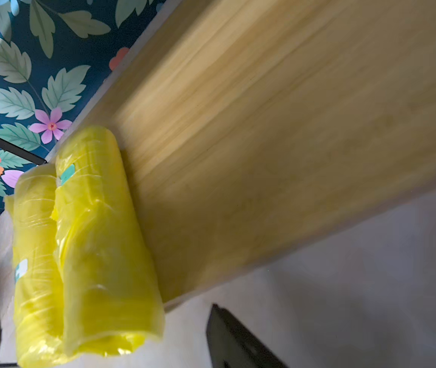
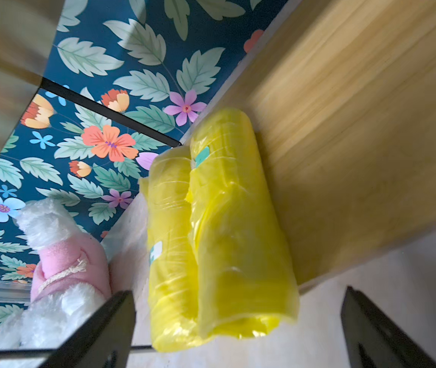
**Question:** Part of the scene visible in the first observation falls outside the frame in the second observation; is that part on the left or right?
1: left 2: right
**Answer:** 2: right

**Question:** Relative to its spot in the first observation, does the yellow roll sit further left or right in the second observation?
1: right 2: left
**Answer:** 1: right

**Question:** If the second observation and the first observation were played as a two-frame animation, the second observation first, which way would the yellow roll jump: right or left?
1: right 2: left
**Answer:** 2: left

